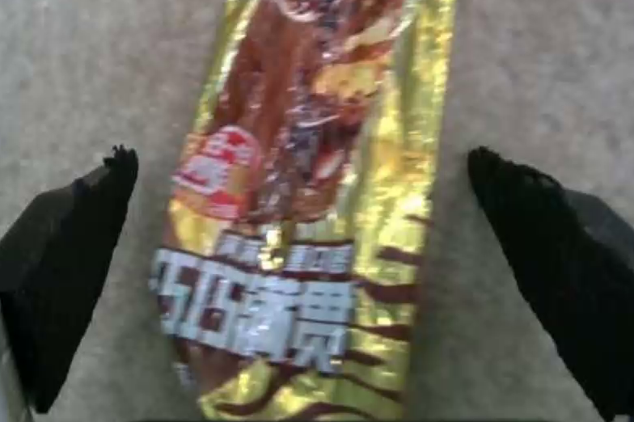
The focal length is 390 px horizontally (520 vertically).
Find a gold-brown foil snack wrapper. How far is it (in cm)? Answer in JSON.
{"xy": [319, 141], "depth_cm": 11.2}
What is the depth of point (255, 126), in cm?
11.6
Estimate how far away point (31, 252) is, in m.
0.077
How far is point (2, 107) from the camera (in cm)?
14.2
